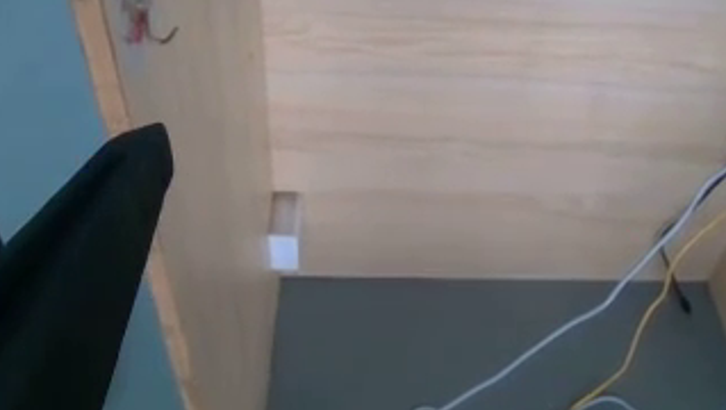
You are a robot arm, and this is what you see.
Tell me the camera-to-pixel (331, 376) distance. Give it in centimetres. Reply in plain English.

Estimated at 111.8 cm.

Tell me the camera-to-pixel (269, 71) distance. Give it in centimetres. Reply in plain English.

Estimated at 92.6 cm.

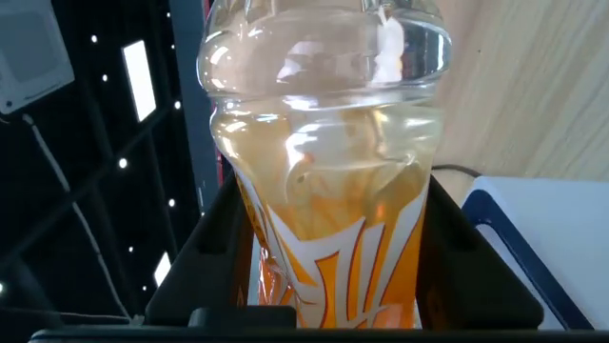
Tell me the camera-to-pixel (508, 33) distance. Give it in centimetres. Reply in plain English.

Estimated at 26.2 cm.

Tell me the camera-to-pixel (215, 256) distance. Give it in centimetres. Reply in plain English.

Estimated at 7.8 cm.

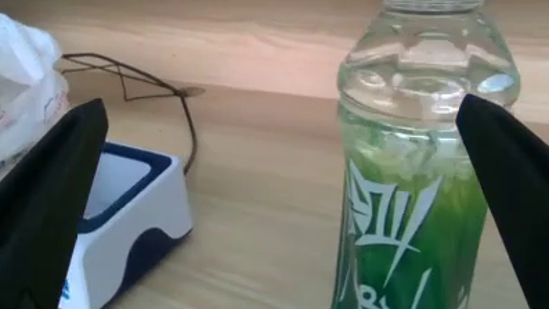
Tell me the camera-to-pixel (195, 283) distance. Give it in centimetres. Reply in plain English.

Estimated at 32.1 cm.

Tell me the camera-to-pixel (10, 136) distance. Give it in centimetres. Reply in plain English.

Estimated at 46.3 cm.

